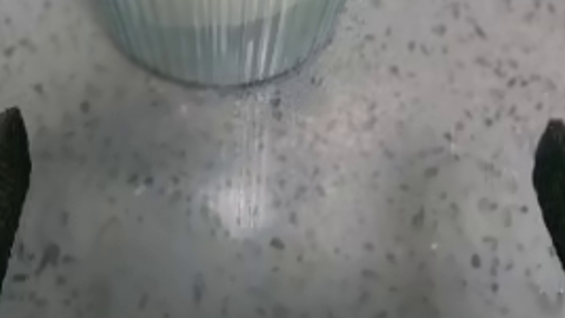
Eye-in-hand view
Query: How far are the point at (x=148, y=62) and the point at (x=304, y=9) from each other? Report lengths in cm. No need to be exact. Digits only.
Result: 5
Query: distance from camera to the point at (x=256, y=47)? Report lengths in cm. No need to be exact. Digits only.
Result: 16
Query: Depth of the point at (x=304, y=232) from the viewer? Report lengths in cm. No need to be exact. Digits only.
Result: 17
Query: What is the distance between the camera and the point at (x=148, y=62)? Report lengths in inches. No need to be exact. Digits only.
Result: 7
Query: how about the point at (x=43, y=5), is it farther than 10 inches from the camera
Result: no
